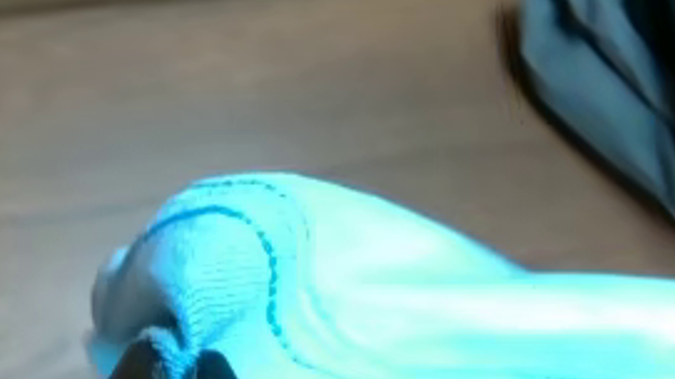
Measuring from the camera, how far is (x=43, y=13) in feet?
1.967

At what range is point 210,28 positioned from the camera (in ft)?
2.103

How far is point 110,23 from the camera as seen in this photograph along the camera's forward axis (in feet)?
2.018

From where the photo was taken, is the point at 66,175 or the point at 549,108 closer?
the point at 66,175

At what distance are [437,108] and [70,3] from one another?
12.01 inches

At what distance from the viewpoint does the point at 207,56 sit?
0.631 metres

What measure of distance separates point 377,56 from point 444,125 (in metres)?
0.078

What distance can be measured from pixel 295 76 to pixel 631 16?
0.257 meters

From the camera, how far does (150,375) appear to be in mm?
83

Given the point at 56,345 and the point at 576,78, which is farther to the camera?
the point at 576,78

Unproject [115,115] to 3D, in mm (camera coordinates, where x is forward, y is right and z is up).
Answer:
(588, -165, 54)

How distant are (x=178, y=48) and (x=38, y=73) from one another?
0.366 ft

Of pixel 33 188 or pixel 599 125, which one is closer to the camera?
pixel 33 188

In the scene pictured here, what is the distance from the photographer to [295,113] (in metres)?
0.636

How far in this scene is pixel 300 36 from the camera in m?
0.663

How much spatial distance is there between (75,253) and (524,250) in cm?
33.2

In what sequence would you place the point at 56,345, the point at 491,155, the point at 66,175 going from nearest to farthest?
the point at 56,345, the point at 66,175, the point at 491,155

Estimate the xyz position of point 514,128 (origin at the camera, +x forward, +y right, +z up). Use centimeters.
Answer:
(69.2, 13.9, 5.1)

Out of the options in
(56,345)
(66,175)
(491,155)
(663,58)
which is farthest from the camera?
(491,155)

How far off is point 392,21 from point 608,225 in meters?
0.233

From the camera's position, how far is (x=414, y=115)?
668 mm

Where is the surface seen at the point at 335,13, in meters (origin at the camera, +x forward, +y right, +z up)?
(0.683, -0.003, 0.148)

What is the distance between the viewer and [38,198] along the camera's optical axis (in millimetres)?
546
